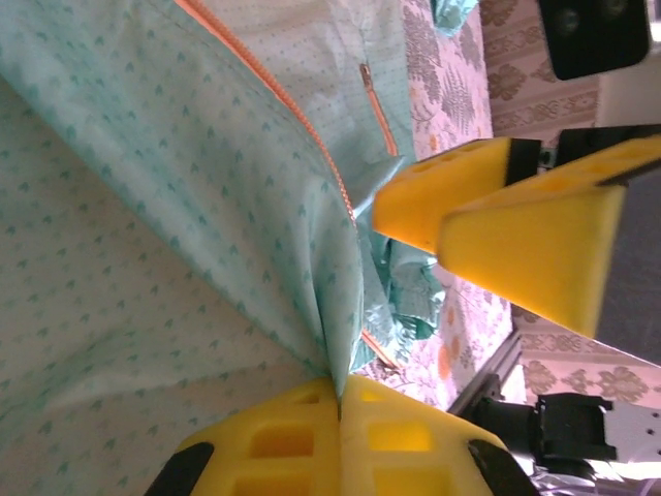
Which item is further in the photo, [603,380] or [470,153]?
[603,380]

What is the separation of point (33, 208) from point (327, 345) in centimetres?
10.2

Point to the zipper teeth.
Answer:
[277, 90]

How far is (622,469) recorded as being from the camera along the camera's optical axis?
0.390 meters

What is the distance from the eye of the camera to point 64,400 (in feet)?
0.369

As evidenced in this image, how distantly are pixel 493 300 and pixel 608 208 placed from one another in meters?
0.592

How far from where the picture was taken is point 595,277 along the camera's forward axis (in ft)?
0.280

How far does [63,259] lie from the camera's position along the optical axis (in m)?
0.125

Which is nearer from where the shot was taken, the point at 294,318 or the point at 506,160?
the point at 294,318

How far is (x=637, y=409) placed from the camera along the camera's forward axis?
41.1 cm

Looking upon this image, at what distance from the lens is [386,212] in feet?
0.492

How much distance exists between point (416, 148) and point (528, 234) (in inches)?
13.90

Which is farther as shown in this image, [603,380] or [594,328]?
[603,380]

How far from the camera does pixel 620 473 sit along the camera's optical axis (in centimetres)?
39.2

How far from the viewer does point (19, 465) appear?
105 millimetres

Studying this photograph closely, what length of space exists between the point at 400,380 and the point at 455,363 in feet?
0.483

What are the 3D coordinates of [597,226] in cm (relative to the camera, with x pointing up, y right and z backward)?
(0.5, 5.5, -8.3)

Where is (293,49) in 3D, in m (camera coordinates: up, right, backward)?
(0.120, -0.024, -0.241)
